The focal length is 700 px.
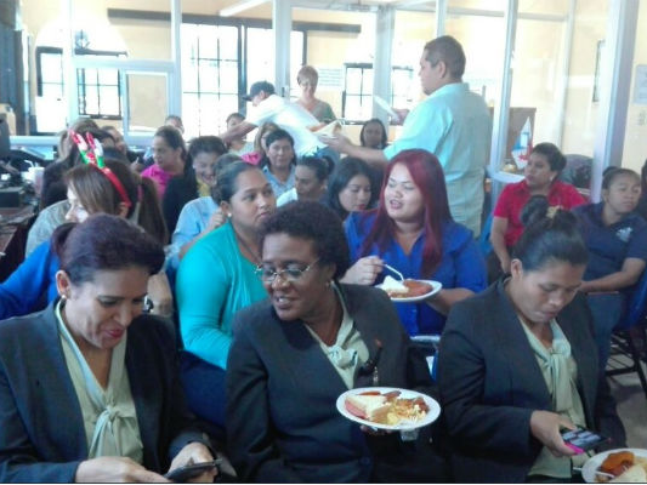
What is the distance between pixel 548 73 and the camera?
6197mm

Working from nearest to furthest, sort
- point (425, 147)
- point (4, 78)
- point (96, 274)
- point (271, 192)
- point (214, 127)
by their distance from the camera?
point (96, 274), point (271, 192), point (425, 147), point (4, 78), point (214, 127)

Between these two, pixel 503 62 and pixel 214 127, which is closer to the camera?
pixel 503 62

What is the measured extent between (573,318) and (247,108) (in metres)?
7.17

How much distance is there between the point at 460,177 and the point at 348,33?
5.69 m

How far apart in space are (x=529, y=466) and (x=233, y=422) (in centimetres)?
73

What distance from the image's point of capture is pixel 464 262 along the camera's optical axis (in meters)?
2.48

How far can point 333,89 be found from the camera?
7799 mm

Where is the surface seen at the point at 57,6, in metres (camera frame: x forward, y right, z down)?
(7.38, -2.80, -2.49)

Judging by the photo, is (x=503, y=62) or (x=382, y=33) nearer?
(x=503, y=62)

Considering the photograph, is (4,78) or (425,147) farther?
(4,78)

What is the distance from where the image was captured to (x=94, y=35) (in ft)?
24.7

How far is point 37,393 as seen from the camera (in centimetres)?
141

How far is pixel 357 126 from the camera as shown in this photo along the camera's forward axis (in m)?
8.34

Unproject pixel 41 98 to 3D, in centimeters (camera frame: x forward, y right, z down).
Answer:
(743, -298, -152)

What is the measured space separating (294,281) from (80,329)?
0.51 metres

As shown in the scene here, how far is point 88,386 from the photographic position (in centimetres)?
148

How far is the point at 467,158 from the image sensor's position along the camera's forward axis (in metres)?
3.22

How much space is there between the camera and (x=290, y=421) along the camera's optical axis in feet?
5.46

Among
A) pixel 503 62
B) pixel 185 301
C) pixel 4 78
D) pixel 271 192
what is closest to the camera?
pixel 185 301

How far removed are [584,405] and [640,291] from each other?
5.65 feet

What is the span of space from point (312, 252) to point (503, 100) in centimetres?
440

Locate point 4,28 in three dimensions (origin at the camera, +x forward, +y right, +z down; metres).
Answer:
(7.04, -3.21, -2.16)
